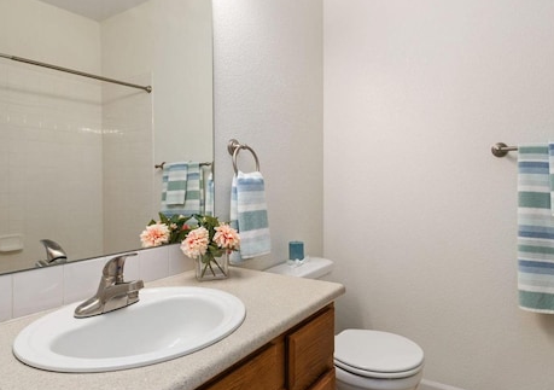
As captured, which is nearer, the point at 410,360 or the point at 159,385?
the point at 159,385

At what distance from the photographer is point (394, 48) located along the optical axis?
170 cm

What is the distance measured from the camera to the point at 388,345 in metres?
1.33

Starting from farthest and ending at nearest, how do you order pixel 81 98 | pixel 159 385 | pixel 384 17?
pixel 384 17, pixel 81 98, pixel 159 385

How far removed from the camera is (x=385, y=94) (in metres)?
1.73

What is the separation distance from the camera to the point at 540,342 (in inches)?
53.5

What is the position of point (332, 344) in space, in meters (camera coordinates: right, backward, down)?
(0.17, -0.99, 0.44)

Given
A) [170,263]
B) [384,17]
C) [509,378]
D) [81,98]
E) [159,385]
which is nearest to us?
[159,385]

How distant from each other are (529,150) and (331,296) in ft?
3.44

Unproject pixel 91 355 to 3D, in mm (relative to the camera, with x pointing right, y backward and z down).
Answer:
(-401, -787, 352)

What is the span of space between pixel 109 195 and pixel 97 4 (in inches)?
21.1

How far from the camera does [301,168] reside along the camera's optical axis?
1.77 meters

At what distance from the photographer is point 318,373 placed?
925 millimetres

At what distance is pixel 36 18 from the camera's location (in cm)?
91

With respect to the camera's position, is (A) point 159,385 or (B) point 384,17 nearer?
(A) point 159,385

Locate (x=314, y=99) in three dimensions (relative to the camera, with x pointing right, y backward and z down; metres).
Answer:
(0.21, -1.87, -0.52)

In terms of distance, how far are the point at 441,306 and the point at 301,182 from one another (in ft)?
3.01

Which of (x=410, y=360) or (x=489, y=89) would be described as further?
(x=489, y=89)

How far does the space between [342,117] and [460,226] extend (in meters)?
0.83

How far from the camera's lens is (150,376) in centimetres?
58

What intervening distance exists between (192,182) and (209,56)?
474 mm

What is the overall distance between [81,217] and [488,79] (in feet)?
5.42

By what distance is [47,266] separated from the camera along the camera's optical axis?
91 centimetres
